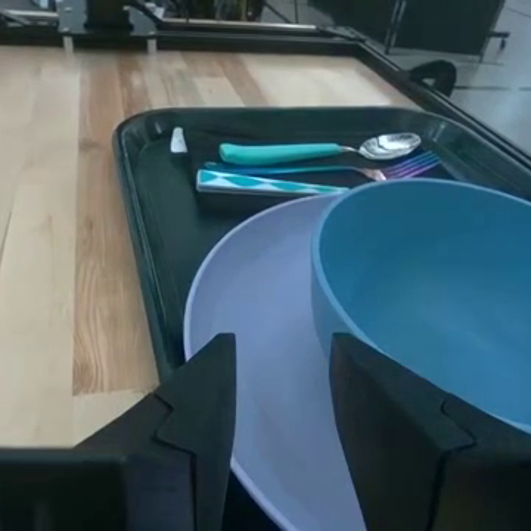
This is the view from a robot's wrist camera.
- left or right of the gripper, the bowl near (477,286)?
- Right
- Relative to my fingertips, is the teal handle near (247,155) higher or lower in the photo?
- Higher
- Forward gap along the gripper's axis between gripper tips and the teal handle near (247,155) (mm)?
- 323 millimeters
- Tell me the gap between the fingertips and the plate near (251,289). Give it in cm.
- 18.1 centimeters
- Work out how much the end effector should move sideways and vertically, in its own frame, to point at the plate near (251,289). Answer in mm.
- Left: 3 millimeters and down: 59 millimeters
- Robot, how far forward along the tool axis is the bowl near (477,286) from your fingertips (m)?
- 0.159 meters
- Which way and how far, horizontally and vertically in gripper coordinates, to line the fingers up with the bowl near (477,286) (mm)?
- Right: 127 millimeters and down: 52 millimeters
